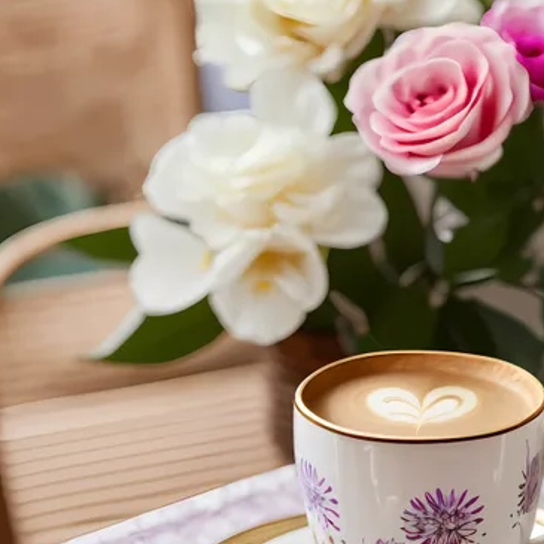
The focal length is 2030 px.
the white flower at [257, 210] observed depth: 82.5cm
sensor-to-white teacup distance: 64.4cm
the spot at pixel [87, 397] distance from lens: 112.8cm
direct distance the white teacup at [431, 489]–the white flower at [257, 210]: 21.1cm
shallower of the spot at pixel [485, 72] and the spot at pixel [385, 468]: The spot at pixel [385, 468]
